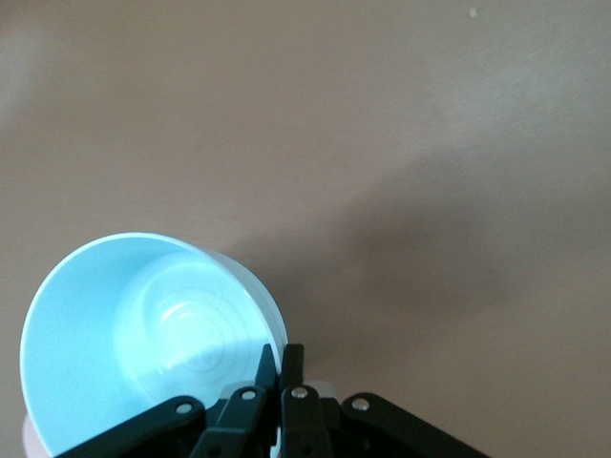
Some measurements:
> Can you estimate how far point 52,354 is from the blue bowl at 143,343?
About 4.1 centimetres, straight-line.
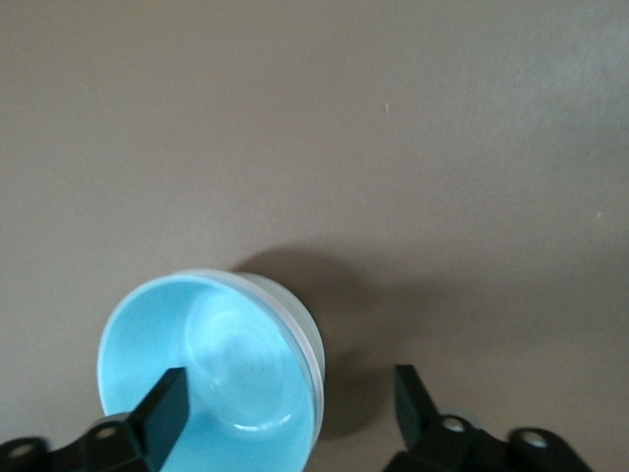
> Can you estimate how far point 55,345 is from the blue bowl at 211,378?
About 14.8 centimetres, straight-line.
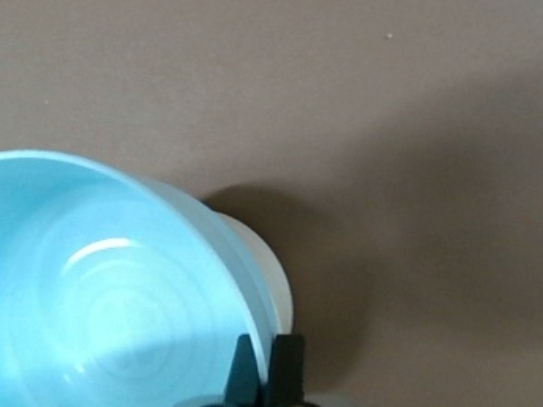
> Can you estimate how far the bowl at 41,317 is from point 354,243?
About 14.2 centimetres, straight-line.
